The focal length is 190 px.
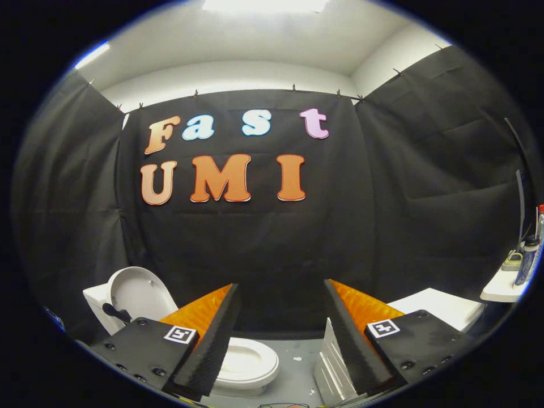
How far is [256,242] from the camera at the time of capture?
1.115 meters

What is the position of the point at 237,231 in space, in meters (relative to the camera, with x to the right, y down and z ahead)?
(-0.216, 0.193, 1.121)

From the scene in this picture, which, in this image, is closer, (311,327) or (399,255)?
(399,255)

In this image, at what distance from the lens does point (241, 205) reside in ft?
3.731

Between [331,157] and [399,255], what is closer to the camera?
[399,255]

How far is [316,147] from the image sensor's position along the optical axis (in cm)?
118.4

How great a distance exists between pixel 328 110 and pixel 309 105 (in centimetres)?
15.0

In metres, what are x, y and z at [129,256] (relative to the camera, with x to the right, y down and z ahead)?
(-1.079, 0.437, 1.032)

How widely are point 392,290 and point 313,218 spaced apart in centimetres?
80.8

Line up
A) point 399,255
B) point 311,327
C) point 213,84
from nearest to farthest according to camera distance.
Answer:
1. point 399,255
2. point 311,327
3. point 213,84

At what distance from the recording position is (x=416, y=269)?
2.586ft

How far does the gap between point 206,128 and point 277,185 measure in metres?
0.713

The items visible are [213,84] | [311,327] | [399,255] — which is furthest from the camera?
[213,84]

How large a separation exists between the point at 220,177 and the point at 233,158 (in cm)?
16.4

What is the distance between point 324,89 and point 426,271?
1.794m

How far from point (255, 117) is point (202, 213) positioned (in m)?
0.856

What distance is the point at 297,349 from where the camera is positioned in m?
0.865

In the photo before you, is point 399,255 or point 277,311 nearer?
point 399,255

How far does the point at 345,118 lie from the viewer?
1.203m

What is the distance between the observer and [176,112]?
121.2 cm

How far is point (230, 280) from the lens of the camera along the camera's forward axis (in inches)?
42.82

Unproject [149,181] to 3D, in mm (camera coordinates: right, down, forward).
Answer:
(-910, -200, 1152)

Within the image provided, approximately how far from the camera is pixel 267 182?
3.790 ft
